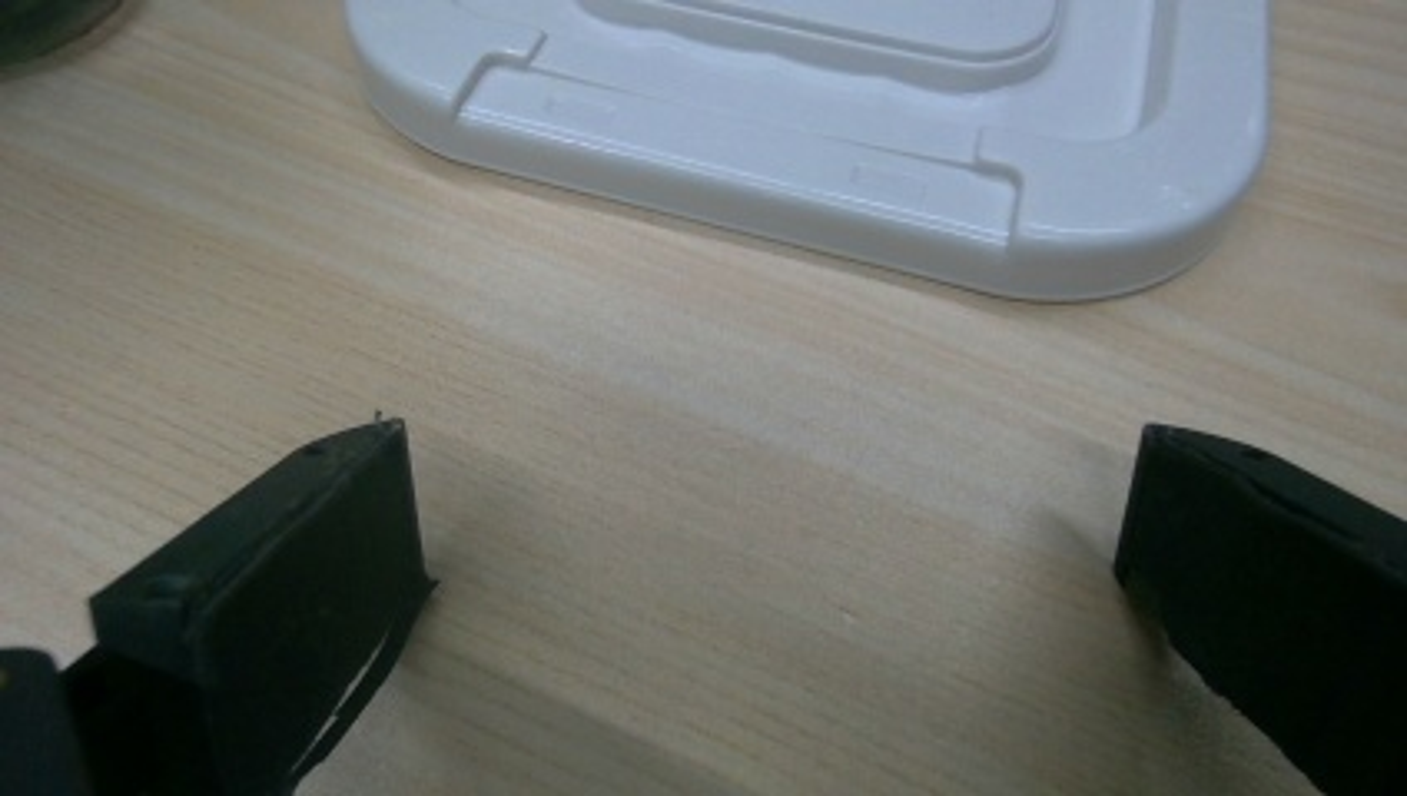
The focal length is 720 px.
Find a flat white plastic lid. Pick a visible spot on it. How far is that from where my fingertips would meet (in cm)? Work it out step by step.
Where the fingertips would meet: at (759, 439), depth ~ 11.2 cm
Flat white plastic lid: at (831, 150), depth ~ 11.7 cm
Ahead = object depth - fingertip depth = 11.7 - 11.2 = 0.5 cm
Right of the fingertips ~ 1.2 cm
Down from the fingertips ~ -4.7 cm
Total distance = sqrt(ahead**2 + right**2 + down**2) = sqrt(0.5**2 + 1.2**2 + (-4.7)**2) = 4.9 cm
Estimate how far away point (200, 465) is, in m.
0.104
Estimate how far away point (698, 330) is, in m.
0.114
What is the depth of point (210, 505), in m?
0.101
